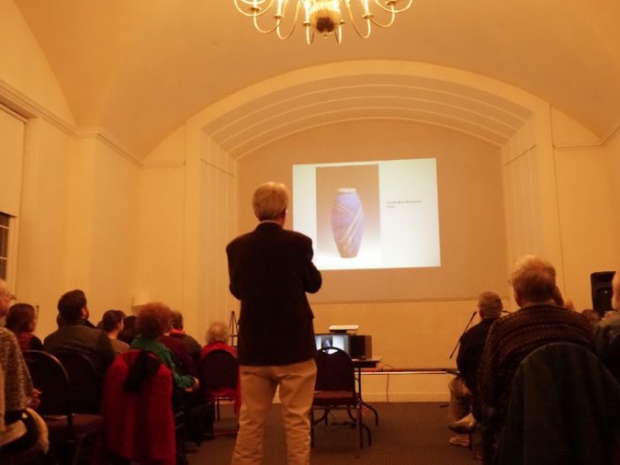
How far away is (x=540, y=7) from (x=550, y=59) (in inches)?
32.7

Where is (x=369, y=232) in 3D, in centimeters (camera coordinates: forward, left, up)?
(916, -89, 1)

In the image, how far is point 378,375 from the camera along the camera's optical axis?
8162mm

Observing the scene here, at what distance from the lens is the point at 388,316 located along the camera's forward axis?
29.8ft

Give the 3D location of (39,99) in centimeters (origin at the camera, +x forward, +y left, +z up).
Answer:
(642, 276, 136)

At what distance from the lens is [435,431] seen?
216 inches

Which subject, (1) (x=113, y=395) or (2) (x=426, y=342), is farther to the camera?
(2) (x=426, y=342)

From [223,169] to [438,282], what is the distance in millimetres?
3611

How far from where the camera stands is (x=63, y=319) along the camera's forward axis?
11.2 ft

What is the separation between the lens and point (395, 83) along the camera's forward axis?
28.7 ft

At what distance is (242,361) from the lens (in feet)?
8.58

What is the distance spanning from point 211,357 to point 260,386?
2.35m

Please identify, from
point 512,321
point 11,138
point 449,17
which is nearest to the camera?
point 512,321

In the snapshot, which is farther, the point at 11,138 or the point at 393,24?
the point at 393,24

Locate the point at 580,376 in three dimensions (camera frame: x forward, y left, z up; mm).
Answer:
(1913, -846, -450)

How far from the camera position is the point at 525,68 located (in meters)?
7.58

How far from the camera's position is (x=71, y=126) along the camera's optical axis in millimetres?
7031

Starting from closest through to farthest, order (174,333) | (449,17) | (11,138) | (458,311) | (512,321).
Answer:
(512,321) → (174,333) → (11,138) → (449,17) → (458,311)

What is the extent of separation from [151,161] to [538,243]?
534cm

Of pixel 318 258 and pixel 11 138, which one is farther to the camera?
pixel 318 258

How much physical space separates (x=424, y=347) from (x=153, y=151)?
4763 mm

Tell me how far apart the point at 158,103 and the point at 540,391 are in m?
6.82

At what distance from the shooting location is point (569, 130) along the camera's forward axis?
7.94 metres
